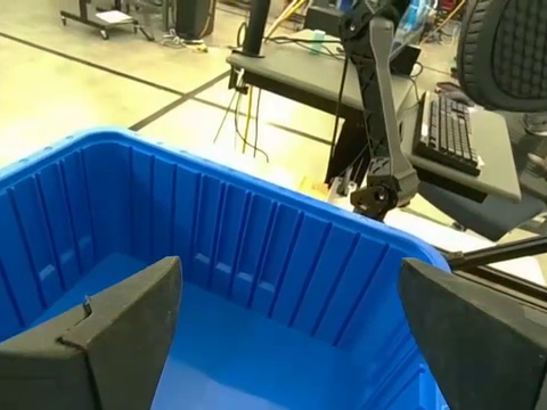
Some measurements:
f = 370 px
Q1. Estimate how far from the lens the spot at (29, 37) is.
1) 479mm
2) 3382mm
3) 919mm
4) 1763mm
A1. 2)

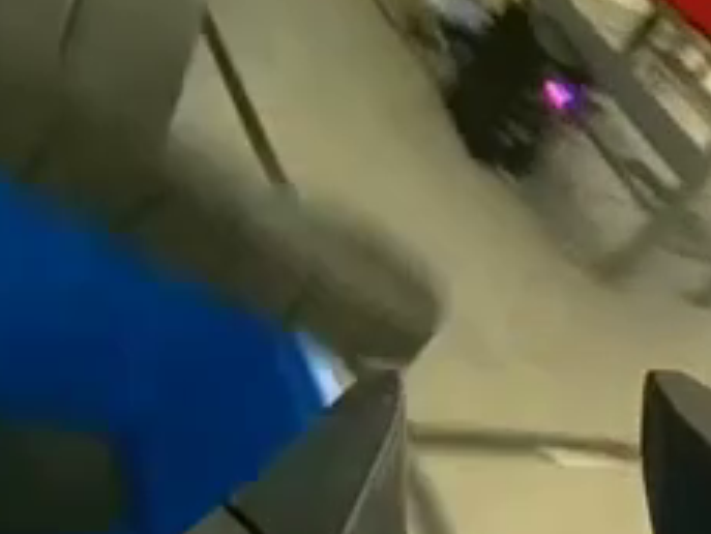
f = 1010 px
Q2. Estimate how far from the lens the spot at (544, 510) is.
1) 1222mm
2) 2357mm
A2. 2)

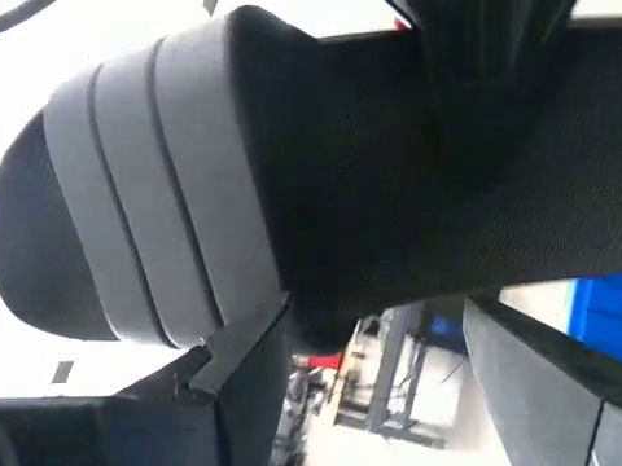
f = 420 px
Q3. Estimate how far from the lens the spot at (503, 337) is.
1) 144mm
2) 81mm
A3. 2)

